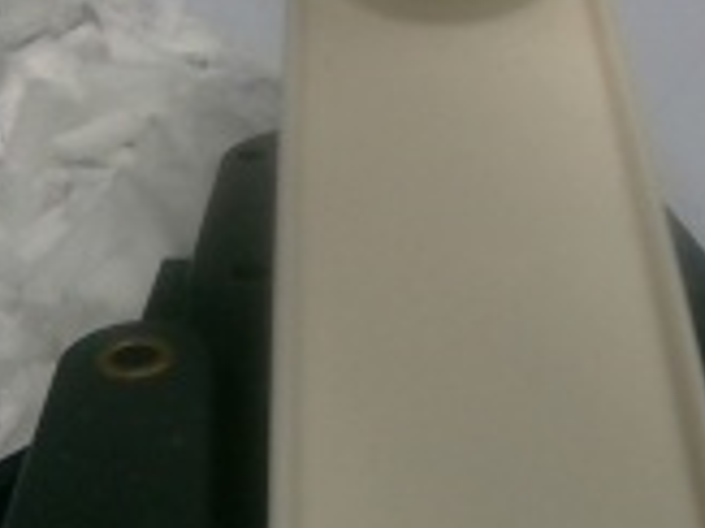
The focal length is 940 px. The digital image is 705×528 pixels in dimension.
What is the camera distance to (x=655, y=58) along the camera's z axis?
21.2 cm

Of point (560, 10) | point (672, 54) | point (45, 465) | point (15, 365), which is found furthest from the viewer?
point (672, 54)

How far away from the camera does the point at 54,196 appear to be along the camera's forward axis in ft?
0.564

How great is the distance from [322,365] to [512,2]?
47mm

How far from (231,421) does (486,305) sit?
23mm

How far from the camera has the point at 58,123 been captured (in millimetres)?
184

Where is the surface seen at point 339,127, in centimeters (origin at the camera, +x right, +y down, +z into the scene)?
(-0.1, -1.3, 8.9)

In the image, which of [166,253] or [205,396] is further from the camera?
[166,253]

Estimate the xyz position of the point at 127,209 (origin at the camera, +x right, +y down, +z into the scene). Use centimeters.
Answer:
(-4.2, -1.0, 17.3)

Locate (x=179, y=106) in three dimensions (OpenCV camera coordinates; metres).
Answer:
(-0.035, -0.032, 0.189)

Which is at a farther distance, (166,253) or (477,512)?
(166,253)

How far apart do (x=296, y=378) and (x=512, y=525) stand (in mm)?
19

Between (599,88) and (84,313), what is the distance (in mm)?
100

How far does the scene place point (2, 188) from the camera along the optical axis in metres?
0.168

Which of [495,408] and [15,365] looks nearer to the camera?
[495,408]

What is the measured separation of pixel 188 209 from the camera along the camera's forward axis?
174 mm

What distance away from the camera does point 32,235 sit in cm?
16.5

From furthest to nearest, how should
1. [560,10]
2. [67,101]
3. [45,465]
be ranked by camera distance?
[67,101] > [560,10] > [45,465]

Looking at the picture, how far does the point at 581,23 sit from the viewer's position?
0.096m

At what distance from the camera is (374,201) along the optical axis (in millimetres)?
84

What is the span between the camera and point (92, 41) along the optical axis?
193 millimetres

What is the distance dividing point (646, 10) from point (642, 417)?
173 mm
